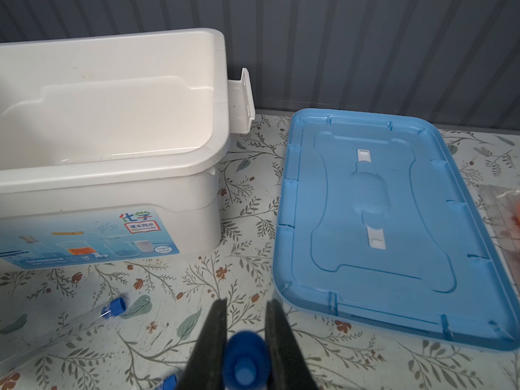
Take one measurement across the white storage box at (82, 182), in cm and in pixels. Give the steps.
Actual span ≈ 26.1 cm
Endpoints: (72, 39), (89, 262)
Apparent span = sqrt((89 - 72)^2 + (262 - 39)^2) = 224 px
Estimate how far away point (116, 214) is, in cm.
21.5
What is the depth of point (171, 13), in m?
0.434
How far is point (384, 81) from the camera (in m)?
0.442
